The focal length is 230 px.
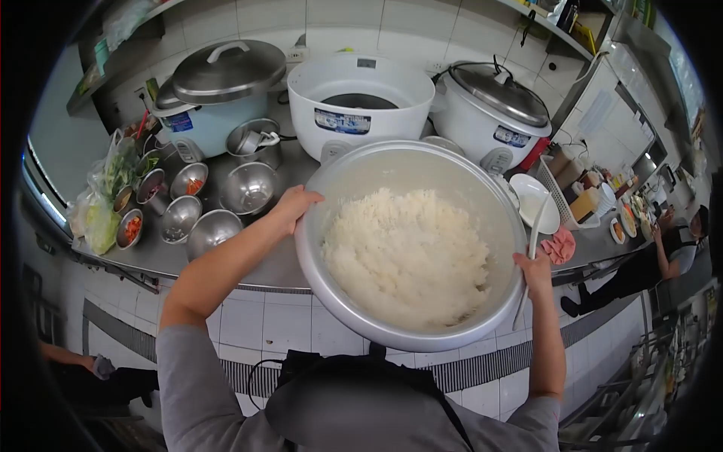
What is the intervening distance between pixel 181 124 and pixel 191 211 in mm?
275

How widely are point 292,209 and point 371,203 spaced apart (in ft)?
0.88

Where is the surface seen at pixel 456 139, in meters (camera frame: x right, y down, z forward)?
(0.283, -0.286, 0.716)

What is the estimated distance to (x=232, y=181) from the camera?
549mm

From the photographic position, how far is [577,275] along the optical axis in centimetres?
152.2

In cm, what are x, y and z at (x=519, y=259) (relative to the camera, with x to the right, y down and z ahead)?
(27.5, 6.8, 37.0)

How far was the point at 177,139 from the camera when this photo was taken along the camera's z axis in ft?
1.67

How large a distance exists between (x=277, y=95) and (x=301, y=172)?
431mm

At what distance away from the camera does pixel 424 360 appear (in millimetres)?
1204

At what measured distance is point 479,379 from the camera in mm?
1177

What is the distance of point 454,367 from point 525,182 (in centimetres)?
118.4

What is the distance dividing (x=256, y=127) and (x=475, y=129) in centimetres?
70.2

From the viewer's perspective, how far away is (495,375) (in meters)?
1.19

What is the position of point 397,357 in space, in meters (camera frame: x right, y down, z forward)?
(0.146, 0.789, 1.201)

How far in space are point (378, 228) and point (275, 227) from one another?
27.8 cm

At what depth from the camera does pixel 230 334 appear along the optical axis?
1098 mm

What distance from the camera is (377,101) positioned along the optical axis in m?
0.75

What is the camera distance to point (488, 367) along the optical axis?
1.22m
